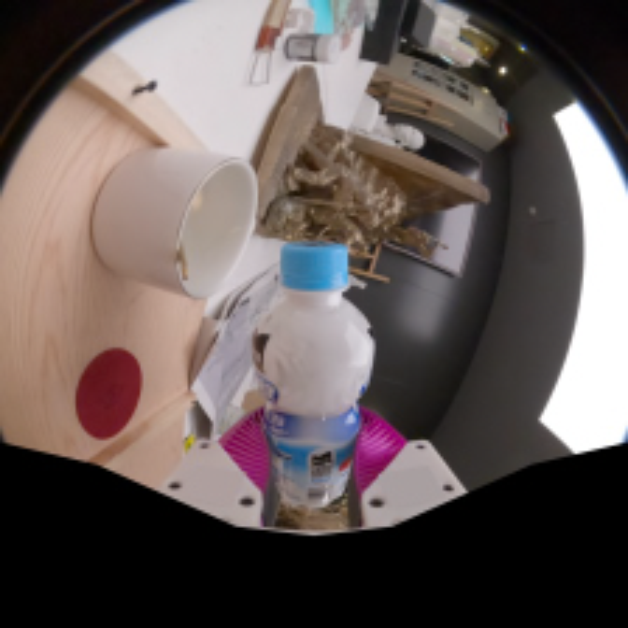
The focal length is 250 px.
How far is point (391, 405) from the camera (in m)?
2.58
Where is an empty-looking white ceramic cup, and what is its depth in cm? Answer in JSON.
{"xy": [178, 220], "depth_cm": 8.4}
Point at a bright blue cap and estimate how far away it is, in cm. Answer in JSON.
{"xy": [309, 267], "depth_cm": 8.8}
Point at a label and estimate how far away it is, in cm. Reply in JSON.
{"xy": [329, 444], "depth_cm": 10.1}
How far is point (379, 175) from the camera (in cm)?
42.3
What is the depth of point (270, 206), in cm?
30.0
